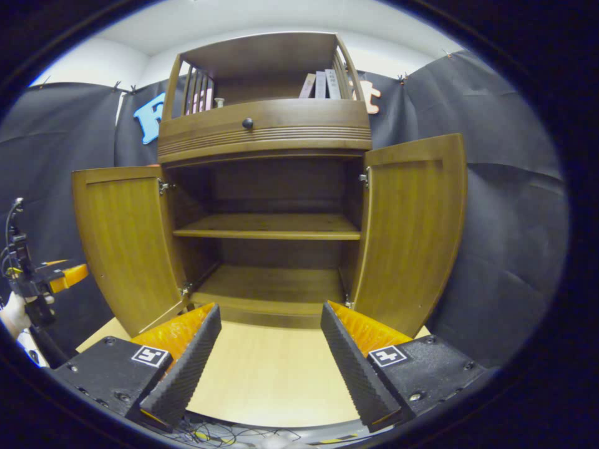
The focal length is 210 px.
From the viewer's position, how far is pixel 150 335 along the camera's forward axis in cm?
7.4

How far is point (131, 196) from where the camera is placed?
32.6cm

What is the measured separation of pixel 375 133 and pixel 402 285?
3.123ft

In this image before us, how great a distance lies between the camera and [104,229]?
25.1 cm

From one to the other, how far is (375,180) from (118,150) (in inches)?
45.39

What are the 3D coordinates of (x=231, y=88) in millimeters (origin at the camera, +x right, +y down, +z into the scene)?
(-273, -711, 665)

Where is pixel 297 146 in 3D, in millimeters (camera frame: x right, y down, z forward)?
(1, -191, 399)

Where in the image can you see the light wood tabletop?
[268, 381]

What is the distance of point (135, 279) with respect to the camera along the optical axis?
0.330 metres

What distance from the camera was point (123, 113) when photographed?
0.598 meters

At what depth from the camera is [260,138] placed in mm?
394

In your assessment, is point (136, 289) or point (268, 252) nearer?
point (136, 289)

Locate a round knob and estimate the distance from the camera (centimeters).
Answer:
(247, 123), 37.8 centimeters

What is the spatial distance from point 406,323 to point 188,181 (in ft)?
2.293

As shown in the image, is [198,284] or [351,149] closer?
[351,149]

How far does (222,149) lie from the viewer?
0.395 meters

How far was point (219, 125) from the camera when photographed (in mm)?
385

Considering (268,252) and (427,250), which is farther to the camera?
(268,252)

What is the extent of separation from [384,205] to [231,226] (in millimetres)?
408
